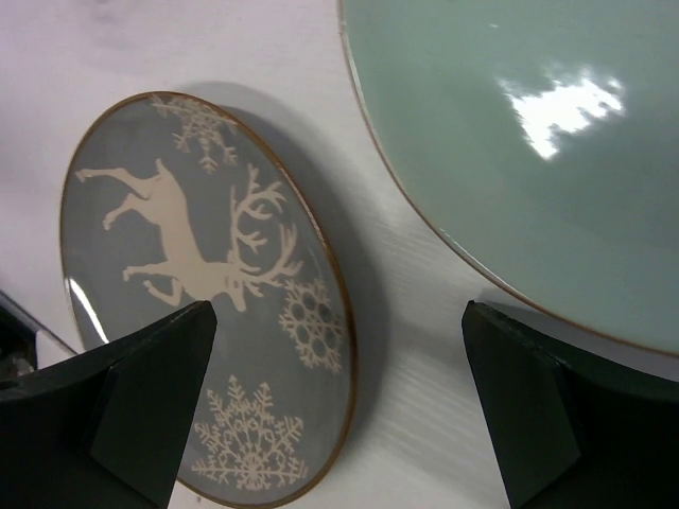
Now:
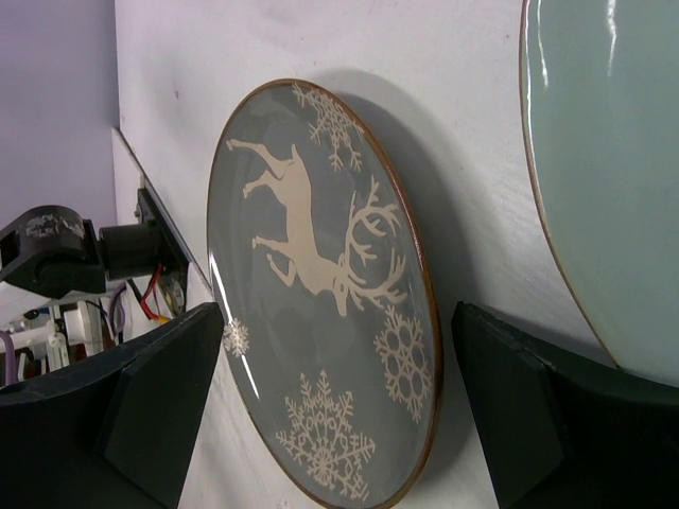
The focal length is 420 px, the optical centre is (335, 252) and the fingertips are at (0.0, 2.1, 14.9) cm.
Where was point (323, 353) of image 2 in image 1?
[227, 357]
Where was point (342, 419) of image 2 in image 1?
[262, 414]
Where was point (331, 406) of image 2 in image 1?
[248, 408]
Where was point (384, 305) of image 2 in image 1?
[283, 282]
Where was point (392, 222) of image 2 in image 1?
[276, 200]
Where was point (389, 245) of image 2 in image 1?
[277, 223]
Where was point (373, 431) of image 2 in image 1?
[297, 408]
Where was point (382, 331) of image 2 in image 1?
[285, 307]
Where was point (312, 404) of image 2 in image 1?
[226, 416]
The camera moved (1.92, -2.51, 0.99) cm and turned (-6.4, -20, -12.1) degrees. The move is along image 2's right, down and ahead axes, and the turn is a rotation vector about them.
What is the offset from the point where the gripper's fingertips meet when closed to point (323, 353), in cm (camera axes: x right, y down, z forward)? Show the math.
Match in image 1: (227, 357)
Lens distortion: small
With the camera's turn undone = (227, 357) rotated by (6.4, 20, 12.1) degrees = (362, 297)
Shift in y = 297 − 353 = -56 px
Pixels from centre = 297 − 252 = 45 px
Depth = (focal length × move down − pixels from centre × move ahead) / shift = (420 × (-2.51) − 45 × 0.99) / (-56) = (-1054.2 − 44.55) / (-56) = -1098.75 / (-56) = 19.6 cm
Right of the camera = (x − centre x) × depth / focal length = (323 − 335) × 19.6 / 420 = -0.6 cm
Down from the camera = (y − centre y) × depth / focal length = (353 − 252) × 19.6 / 420 = 4.7 cm
Offset = (right, down, depth) − fingertips = (-0.6, 4.7, 19.6) − (0.0, 2.1, 14.9) = (-0.6, 2.6, 4.7) cm
Between the fingers? no
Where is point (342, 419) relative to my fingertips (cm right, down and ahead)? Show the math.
Match in image 1: (262, 414)
Lens distortion: small
With the camera's turn undone = (262, 414) rotated by (6.4, 20, 12.1) degrees = (383, 358)
Shift in y = 358 − 419 = -61 px
Pixels from centre = 358 − 252 = 106 px
Depth = (focal length × move down − pixels from centre × move ahead) / shift = (420 × (-2.51) − 106 × 0.99) / (-61) = (-1054.2 − 104.94) / (-61) = -1159.14 / (-61) = 19.0 cm
Right of the camera = (x − centre x) × depth / focal length = (342 − 335) × 19.0 / 420 = 0.3 cm
Down from the camera = (y − centre y) × depth / focal length = (419 − 252) × 19.0 / 420 = 7.6 cm
Offset = (right, down, depth) − fingertips = (0.3, 7.6, 19.0) − (0.0, 2.1, 14.9) = (0.3, 5.5, 4.1) cm
Between the fingers? no
